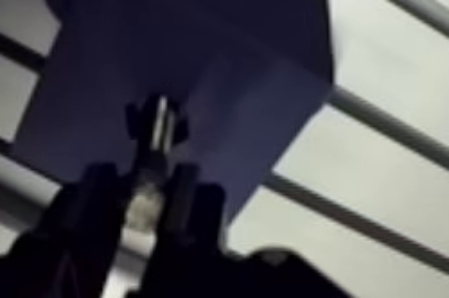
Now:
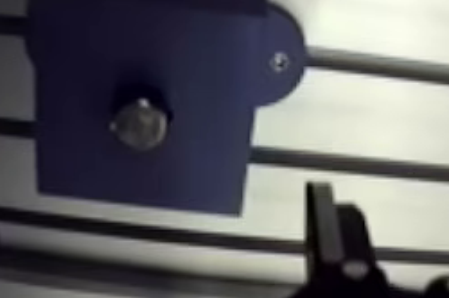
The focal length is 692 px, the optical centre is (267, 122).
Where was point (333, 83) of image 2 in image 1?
[342, 127]
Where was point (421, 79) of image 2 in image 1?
[426, 156]
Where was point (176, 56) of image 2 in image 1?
[224, 78]
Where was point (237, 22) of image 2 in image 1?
[305, 79]
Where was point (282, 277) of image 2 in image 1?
hidden
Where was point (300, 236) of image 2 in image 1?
[244, 251]
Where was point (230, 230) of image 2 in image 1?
hidden
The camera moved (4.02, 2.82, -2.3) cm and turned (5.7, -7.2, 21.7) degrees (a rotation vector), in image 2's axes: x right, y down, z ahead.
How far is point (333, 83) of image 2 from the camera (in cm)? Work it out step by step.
Match in image 1: (342, 127)
Lens distortion: small
Corrected for the turn = (342, 127) rotated by (-5.7, 7.2, -21.7) degrees = (440, 150)
Shift in x = 440 − 333 = 107 px
Pixels from centre = 440 − 267 = 173 px
Depth = (focal length × move right − pixels from centre × move ahead) / shift = (692 × 4.02 − 173 × (-2.3)) / 107 = (2781.84 − (-397.9)) / 107 = 3179.74 / 107 = 29.7 cm
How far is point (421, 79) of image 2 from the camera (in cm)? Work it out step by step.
Match in image 1: (426, 156)
Lens distortion: small
Corrected for the turn = (426, 156) rotated by (-5.7, 7.2, -21.7) degrees = (535, 146)
Shift in x = 535 − 421 = 114 px
Pixels from centre = 535 − 267 = 268 px
Depth = (focal length × move right − pixels from centre × move ahead) / shift = (692 × 4.02 − 268 × (-2.3)) / 114 = (2781.84 − (-616.4)) / 114 = 3398.24 / 114 = 29.8 cm
